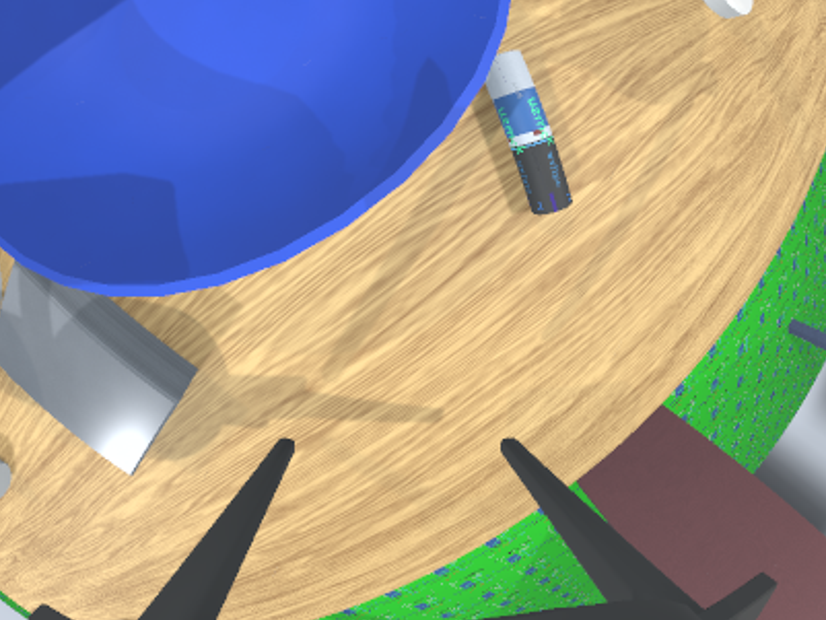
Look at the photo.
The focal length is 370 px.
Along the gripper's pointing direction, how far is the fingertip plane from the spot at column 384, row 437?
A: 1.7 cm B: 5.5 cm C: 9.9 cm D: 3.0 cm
D
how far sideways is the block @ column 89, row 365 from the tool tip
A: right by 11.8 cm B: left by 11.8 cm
B
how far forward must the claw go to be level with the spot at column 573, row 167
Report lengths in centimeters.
0.7 cm
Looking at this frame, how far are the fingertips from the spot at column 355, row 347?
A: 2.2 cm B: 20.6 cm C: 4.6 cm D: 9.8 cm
C
